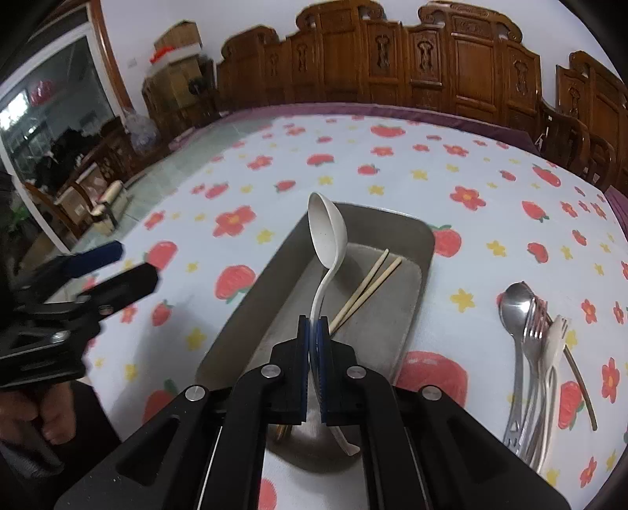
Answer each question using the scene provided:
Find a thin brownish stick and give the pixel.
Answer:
[579,376]

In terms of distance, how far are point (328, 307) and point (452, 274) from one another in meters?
0.132

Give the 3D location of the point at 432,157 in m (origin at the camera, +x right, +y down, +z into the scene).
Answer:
(0.218, -0.193, 0.368)

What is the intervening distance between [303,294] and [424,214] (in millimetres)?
182

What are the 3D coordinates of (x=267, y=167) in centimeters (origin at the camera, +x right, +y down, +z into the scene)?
(-8.8, -18.8, 43.7)

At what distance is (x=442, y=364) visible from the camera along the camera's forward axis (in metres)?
0.166

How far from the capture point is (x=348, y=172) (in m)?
0.370

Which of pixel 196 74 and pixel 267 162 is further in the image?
pixel 196 74

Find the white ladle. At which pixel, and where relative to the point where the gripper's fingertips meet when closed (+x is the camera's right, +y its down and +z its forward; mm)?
(325,235), offset (8, -57, 40)

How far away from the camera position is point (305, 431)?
0.153 metres

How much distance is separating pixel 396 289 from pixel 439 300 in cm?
4.4

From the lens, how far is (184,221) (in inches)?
14.68

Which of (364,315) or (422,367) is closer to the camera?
(422,367)

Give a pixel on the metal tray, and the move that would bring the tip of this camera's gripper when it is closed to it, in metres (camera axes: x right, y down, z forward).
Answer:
(412, 235), offset (0.091, -0.063, 0.078)

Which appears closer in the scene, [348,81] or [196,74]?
[348,81]

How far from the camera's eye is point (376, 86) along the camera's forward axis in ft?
3.146

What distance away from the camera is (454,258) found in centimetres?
22.9

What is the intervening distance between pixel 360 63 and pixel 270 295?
131.9 centimetres

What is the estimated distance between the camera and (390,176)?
34.4 centimetres

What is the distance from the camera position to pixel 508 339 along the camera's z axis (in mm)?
160
